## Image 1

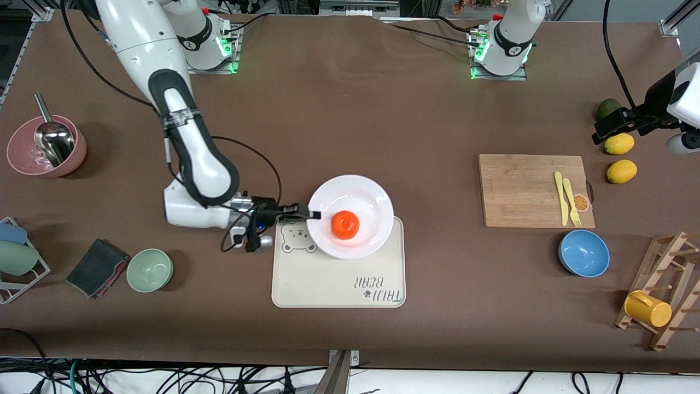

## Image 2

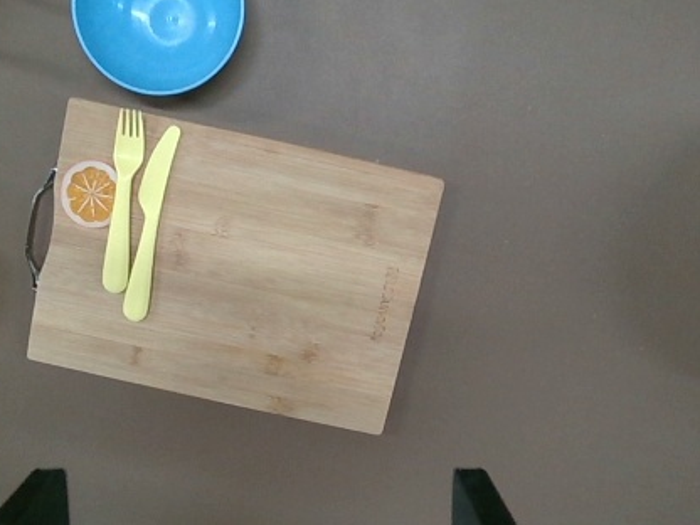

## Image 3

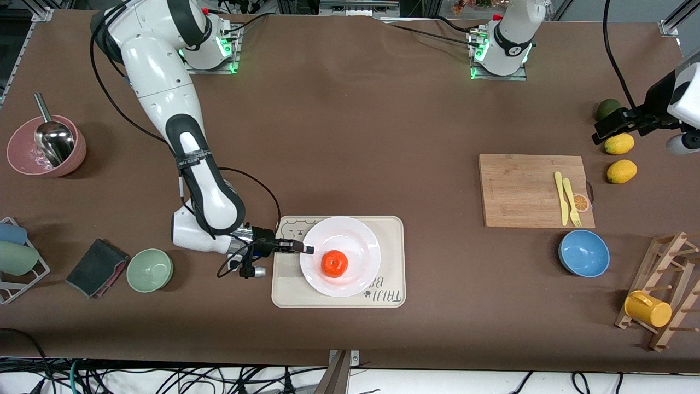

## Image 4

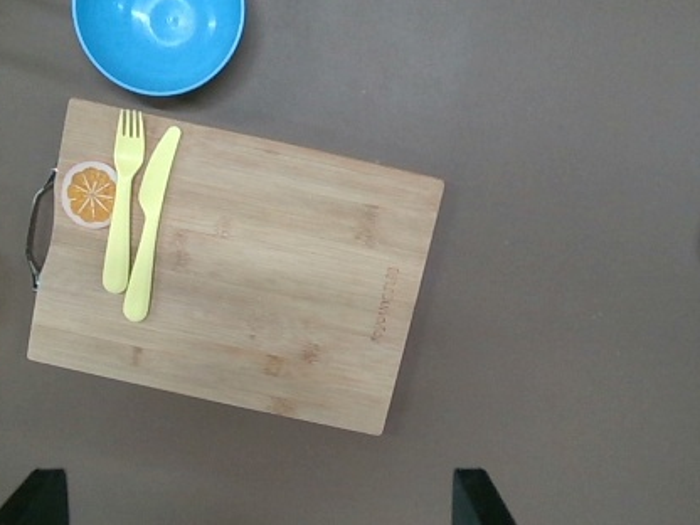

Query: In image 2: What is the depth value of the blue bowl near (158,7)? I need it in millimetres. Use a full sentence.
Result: The distance between the lens and the blue bowl near (158,7) is 521 millimeters.
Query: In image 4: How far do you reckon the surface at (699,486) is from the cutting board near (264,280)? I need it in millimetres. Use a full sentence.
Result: As the crow flies, the surface at (699,486) to the cutting board near (264,280) is 451 millimeters.
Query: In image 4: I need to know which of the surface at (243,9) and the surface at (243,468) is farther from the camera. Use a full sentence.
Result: As for the surface at (243,9) and the surface at (243,468), the farther away is the surface at (243,468).
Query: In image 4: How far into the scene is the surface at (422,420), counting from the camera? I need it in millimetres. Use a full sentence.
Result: Along the camera's viewing axis, the surface at (422,420) is 612 millimeters out.
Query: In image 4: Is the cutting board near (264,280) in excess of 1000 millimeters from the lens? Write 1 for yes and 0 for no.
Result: 0
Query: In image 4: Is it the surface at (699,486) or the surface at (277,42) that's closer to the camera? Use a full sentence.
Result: Measured from the camera, the closer of the surface at (699,486) and the surface at (277,42) is the surface at (277,42).
